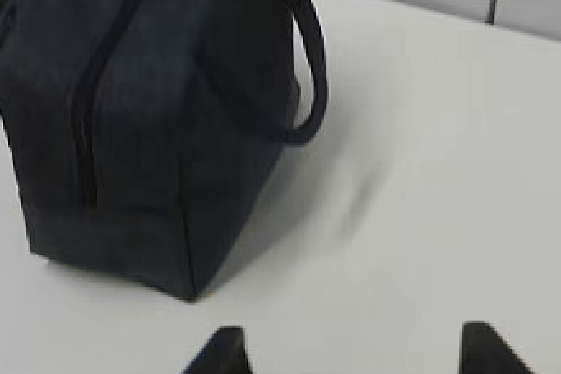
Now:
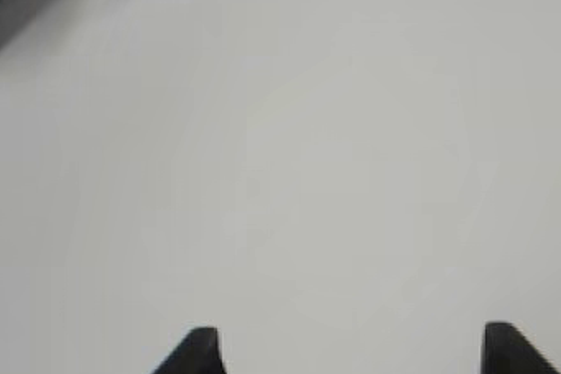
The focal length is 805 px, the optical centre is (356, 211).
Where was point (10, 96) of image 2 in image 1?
[240, 319]
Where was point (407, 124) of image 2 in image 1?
out of view
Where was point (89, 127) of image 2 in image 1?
[295, 364]
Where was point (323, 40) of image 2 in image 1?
[509, 313]
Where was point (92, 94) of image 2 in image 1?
[304, 331]
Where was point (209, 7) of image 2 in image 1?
[415, 260]
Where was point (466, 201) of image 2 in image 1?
out of view
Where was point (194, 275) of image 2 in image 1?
out of view
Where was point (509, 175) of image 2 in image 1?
out of view
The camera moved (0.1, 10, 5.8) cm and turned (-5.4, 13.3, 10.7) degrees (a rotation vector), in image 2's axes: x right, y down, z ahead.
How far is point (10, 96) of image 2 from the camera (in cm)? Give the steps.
Match in image 1: (240, 319)
Lens distortion: small
With the camera's turn undone = (240, 319) rotated by (5.4, -13.3, -10.7) degrees = (59, 285)
Parallax in y = 285 - 96 = 189 px
Pixels from centre = 285 - 211 = 74 px
Depth = (focal length * move down - pixels from centre * move ahead) / parallax = (805 * 10 - 74 * 5.8) / 189 = (8050 - 429.2) / 189 = 7620.8 / 189 = 40.3 cm
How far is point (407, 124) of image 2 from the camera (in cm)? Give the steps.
Match in image 1: out of view, so can't triangulate
Depth ≈ 40.1 cm
